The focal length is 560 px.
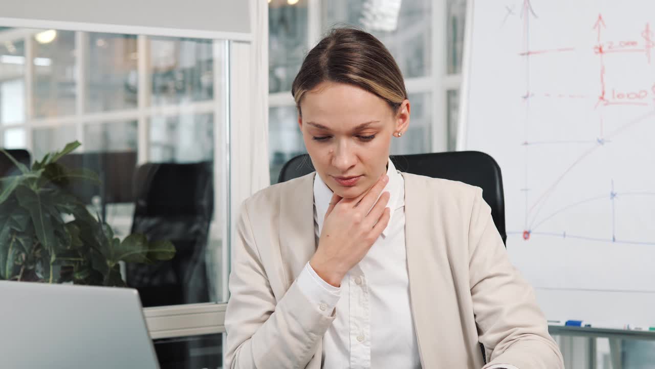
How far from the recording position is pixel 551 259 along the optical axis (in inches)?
65.5

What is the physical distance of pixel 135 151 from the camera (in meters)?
2.01

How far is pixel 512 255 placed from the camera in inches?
67.4

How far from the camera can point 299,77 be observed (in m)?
1.08

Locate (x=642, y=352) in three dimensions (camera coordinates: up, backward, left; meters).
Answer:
(-0.64, -2.11, -1.19)

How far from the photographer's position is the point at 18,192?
5.89ft

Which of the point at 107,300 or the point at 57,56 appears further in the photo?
the point at 57,56

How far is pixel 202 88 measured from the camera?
208cm

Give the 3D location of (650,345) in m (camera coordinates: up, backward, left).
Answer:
(-0.60, -2.10, -1.22)

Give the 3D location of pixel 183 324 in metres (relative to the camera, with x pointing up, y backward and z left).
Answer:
(-0.50, -1.97, 0.51)

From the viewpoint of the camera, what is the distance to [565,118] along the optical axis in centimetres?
168

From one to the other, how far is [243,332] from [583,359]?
1.64 metres

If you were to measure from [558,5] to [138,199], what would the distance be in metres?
1.55

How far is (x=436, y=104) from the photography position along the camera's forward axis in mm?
2285

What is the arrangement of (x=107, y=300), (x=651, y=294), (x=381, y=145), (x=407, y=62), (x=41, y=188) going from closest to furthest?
(x=107, y=300)
(x=381, y=145)
(x=651, y=294)
(x=41, y=188)
(x=407, y=62)

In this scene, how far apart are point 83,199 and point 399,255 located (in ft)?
4.12

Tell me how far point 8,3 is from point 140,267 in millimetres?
951

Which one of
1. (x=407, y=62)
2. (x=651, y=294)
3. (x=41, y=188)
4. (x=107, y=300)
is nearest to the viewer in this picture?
(x=107, y=300)

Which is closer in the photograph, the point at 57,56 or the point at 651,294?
the point at 651,294

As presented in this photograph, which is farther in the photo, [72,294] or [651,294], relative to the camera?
[651,294]

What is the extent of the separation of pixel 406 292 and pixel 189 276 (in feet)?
3.83

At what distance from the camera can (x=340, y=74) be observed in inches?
39.6

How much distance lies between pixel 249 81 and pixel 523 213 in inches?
41.0
